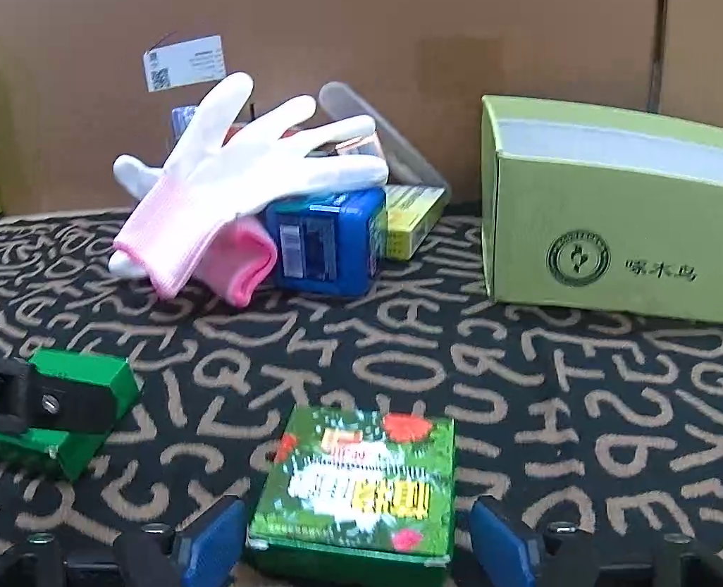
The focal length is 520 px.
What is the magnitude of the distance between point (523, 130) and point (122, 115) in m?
0.361

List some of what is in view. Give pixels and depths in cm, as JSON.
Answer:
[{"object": "open light-green carton", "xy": [680, 239], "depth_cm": 24.4}]

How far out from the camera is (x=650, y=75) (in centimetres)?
35.8

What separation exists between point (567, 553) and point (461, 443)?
0.394 feet

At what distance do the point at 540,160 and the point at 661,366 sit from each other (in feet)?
0.396

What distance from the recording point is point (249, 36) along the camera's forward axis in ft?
1.308

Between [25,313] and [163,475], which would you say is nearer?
[163,475]

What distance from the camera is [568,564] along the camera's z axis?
7.4 centimetres

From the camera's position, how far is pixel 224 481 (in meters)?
0.181

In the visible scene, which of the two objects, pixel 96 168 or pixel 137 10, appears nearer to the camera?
pixel 137 10

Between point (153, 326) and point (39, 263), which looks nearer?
point (153, 326)

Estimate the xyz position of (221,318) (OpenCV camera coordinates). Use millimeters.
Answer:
(-78, 13, 285)

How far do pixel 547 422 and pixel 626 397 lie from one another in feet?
0.152

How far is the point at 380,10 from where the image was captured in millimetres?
375

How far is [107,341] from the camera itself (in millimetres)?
270

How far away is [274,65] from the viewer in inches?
16.16

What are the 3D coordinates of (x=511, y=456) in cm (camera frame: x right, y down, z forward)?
(5.8, 6.2, 18.8)

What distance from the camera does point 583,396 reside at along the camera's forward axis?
0.217 meters
